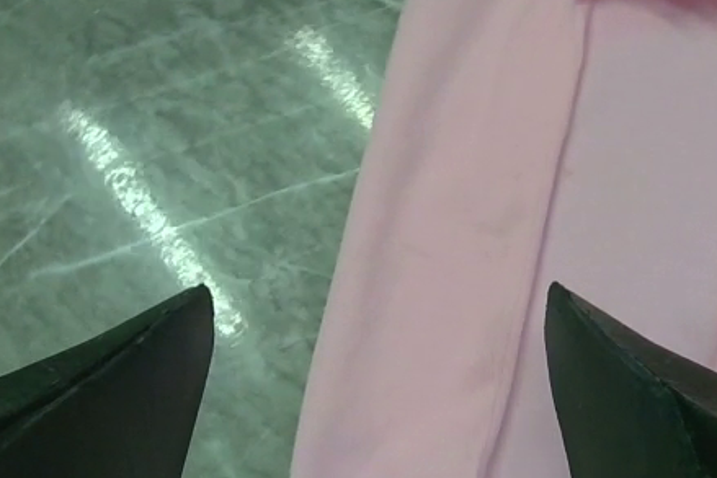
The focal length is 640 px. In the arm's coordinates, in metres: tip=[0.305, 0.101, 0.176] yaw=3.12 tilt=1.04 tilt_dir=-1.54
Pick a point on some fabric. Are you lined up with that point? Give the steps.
Fabric: at (644, 103)
Going straight down, the gripper lands at: (423, 316)
Gap right in the picture ≈ 0.111 m
Gap up in the picture ≈ 0.105 m
Picture right, in the arm's axes = (cos(yaw), sin(yaw)) = (cos(3.12), sin(3.12)) = (-1.000, 0.022)
Picture up, in the arm's axes = (-sin(yaw), cos(yaw)) = (-0.022, -1.000)
Move = gap right × picture right + gap up × picture up = 0.111 × (-1.000, 0.022) + 0.105 × (-0.022, -1.000) = (-0.113, -0.103) m
Goal = tip + move = (0.305, 0.101) + (-0.113, -0.103) = (0.192, -0.002) m
Length of the move = √((-0.113)² + (-0.103)²) = 0.153 m
Lined up (within 0.02 m)? 0.153 ≥ 0.02, so no
